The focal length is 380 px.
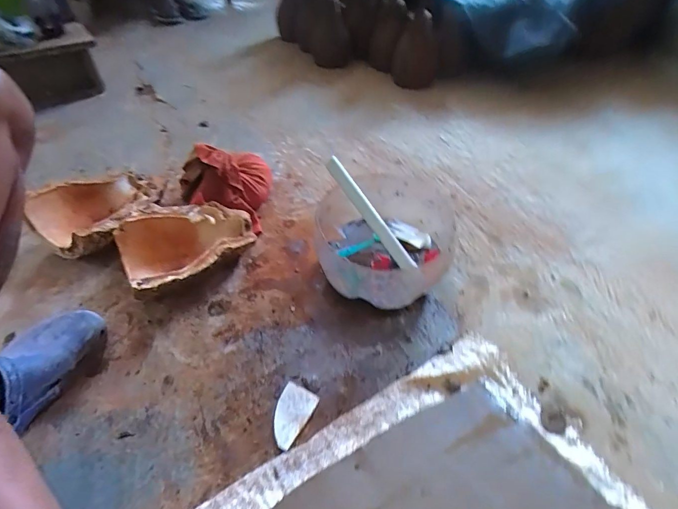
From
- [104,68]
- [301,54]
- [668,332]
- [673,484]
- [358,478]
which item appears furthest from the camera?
[301,54]

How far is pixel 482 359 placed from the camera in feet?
1.92

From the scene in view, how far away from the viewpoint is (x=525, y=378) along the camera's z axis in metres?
0.57

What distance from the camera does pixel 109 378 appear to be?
59.7 centimetres

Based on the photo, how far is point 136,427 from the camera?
0.55 metres

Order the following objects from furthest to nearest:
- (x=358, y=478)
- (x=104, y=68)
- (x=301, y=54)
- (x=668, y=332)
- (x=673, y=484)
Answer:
1. (x=301, y=54)
2. (x=104, y=68)
3. (x=668, y=332)
4. (x=673, y=484)
5. (x=358, y=478)

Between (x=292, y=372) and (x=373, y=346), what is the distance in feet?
0.44

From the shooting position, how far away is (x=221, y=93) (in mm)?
1282

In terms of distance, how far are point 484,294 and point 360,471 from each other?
38.1cm

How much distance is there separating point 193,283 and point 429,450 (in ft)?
1.55

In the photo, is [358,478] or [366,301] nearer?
[358,478]

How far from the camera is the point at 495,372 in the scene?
571 mm

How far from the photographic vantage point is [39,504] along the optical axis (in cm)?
28.7

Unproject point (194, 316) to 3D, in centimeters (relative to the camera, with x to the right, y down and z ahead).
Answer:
(-24.7, 10.6, 67.8)

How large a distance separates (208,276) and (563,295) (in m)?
0.64

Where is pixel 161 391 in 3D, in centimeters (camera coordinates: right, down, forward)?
(-25.8, 19.9, 58.1)

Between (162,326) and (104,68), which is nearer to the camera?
(162,326)

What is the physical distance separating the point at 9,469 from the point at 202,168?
1.939 ft

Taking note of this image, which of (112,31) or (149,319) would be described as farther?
(112,31)

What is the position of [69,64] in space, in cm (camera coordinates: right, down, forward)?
(-77.5, -54.9, 114.2)

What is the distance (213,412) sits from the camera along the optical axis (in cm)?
56.0

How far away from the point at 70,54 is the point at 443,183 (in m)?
1.12

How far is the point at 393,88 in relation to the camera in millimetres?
1214
